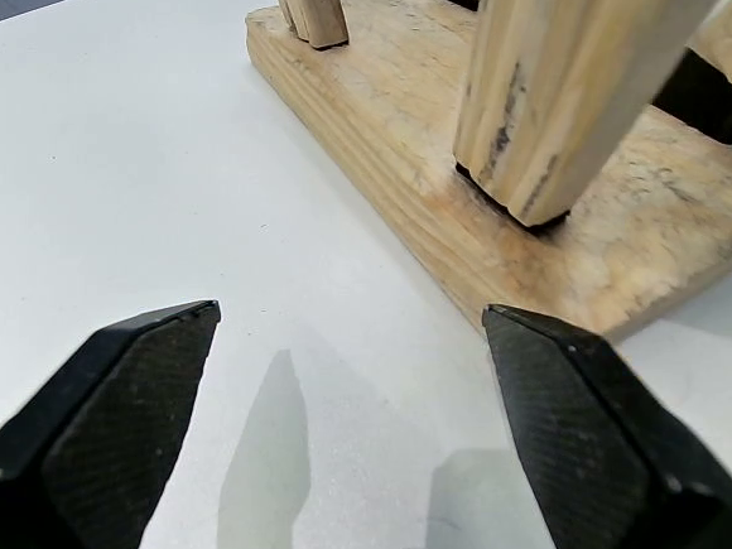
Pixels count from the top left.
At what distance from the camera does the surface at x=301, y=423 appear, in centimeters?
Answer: 10.5 cm
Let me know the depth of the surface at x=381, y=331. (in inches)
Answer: 4.8 in
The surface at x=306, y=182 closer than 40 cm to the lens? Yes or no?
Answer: Yes
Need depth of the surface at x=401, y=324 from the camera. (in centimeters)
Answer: 12.3 cm
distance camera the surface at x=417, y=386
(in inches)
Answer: 4.4 in
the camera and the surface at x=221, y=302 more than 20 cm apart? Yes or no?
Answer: No
